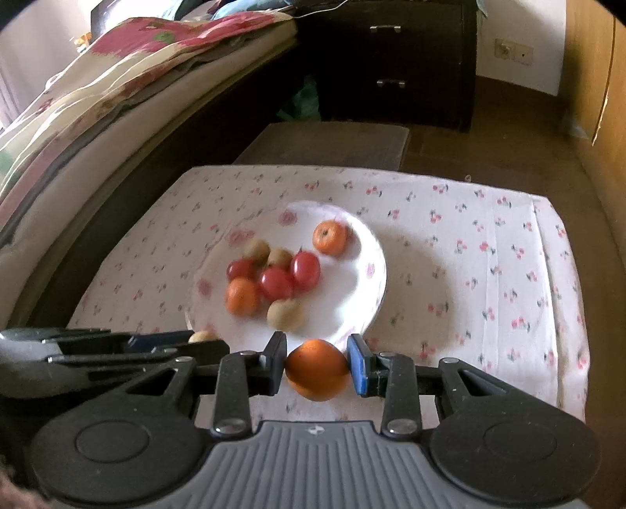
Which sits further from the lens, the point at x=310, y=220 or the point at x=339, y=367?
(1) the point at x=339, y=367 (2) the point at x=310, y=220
2
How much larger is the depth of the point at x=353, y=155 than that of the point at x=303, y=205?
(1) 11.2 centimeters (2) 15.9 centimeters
1
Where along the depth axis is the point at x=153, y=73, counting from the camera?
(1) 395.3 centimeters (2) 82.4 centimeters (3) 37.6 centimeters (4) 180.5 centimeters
3
